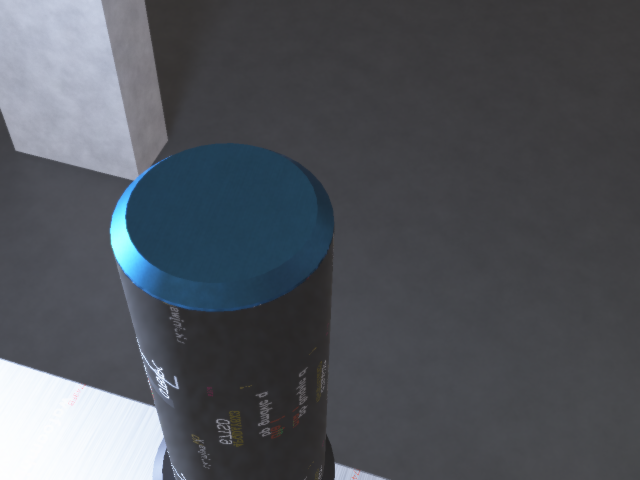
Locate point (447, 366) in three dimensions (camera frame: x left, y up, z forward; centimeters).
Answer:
(-23.5, -23.3, 150.6)

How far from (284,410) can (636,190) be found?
5.758 feet

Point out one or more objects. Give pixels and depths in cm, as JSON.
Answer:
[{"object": "can", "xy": [232, 308], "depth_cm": 17.8}]

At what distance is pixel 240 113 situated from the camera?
196.8cm

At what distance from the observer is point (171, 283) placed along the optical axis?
0.178 m

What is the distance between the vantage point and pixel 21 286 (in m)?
1.614

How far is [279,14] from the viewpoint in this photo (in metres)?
2.244

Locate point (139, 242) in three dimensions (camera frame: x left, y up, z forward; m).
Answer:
(0.041, -0.001, 0.184)

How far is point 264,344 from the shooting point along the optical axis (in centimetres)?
19.1

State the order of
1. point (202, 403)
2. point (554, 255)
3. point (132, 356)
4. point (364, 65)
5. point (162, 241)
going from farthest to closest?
point (364, 65) → point (554, 255) → point (132, 356) → point (202, 403) → point (162, 241)

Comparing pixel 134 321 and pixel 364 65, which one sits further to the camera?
pixel 364 65

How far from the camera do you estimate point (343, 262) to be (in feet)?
5.466

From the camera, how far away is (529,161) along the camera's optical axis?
1871 millimetres

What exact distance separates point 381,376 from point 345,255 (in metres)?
0.294

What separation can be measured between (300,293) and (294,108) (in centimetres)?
182.8

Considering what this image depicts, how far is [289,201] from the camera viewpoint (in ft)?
0.634

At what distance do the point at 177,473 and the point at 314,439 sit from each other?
0.048m

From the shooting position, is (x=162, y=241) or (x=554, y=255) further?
(x=554, y=255)
